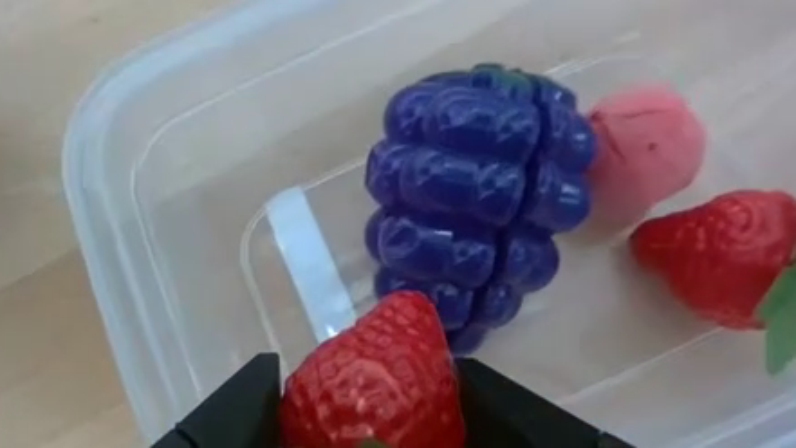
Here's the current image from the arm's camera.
Wrist image vertical direction from the gripper's centerline for the purple bumpy fruit seen at (475, 185) = up
L/R of the purple bumpy fruit seen at (475, 185) w.r.t. gripper = right
claw alignment to the red strawberry seen at (372, 387) (cm; count left and down as positive) = 0.3, -1.2
the tupperware seen at (132, 309) lateral displacement from the jaws (cm; count left as positive) = 6.4
the tupperware seen at (132, 309) forward distance from tips along the gripper's pointing direction (cm) = 5.4
